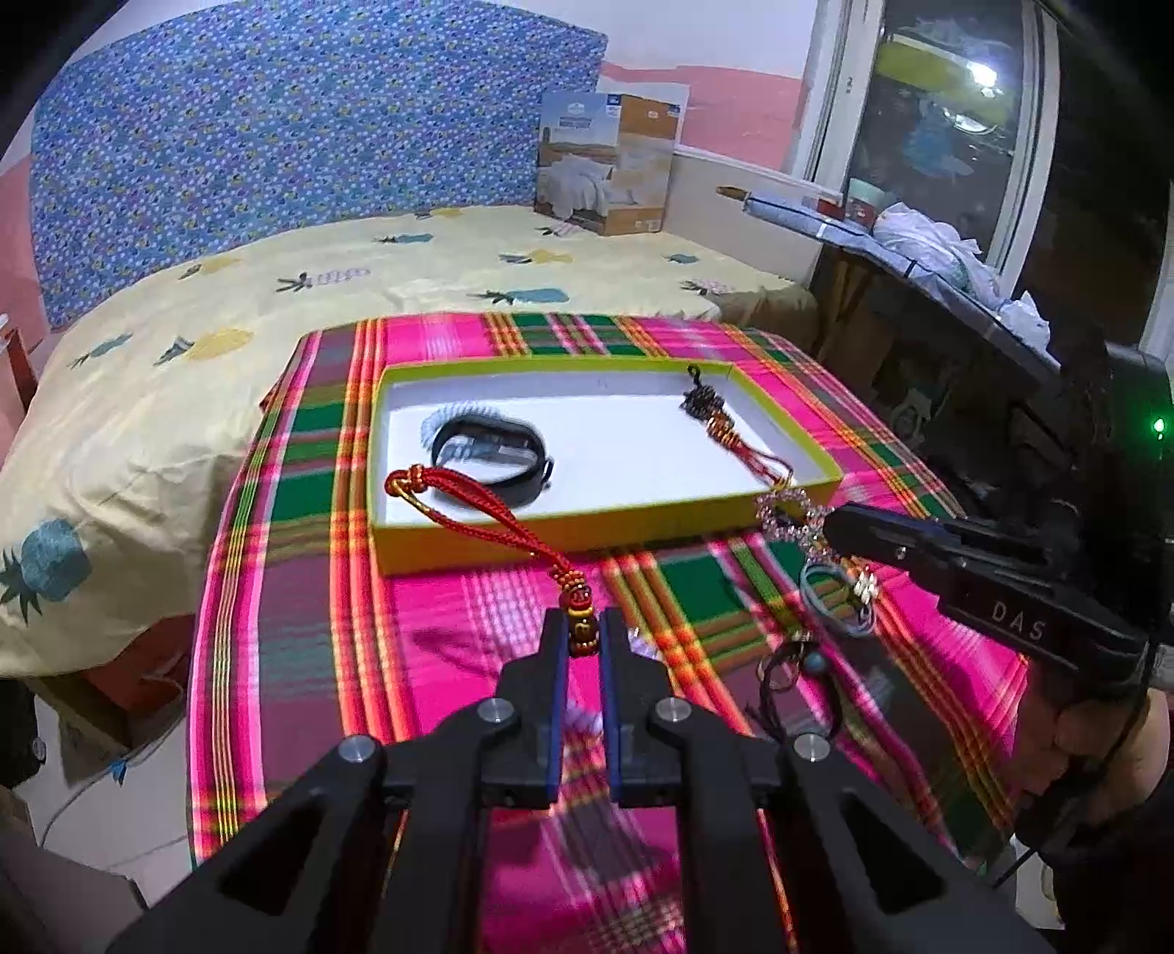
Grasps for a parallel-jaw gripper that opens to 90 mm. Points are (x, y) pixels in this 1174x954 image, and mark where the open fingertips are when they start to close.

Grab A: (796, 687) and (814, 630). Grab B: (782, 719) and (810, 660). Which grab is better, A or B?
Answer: A

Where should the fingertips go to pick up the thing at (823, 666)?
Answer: [[791, 707], [814, 613]]

